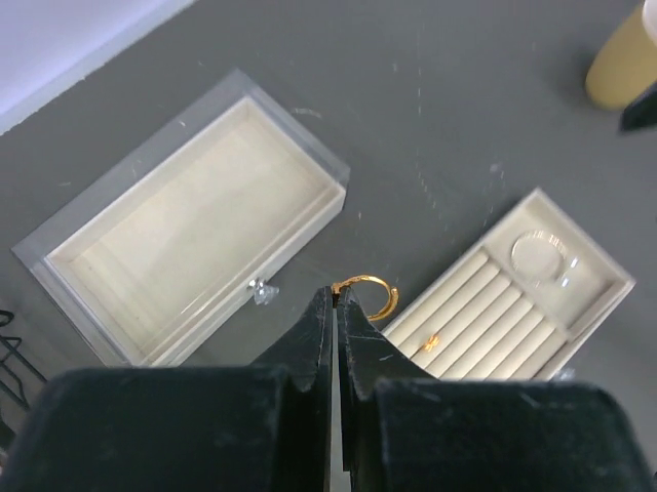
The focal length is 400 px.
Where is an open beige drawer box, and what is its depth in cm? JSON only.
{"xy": [195, 231], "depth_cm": 36.7}
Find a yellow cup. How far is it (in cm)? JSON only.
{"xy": [624, 56], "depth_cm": 40.1}
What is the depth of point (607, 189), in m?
0.440
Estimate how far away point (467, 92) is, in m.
0.461
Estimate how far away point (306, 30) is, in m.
0.472
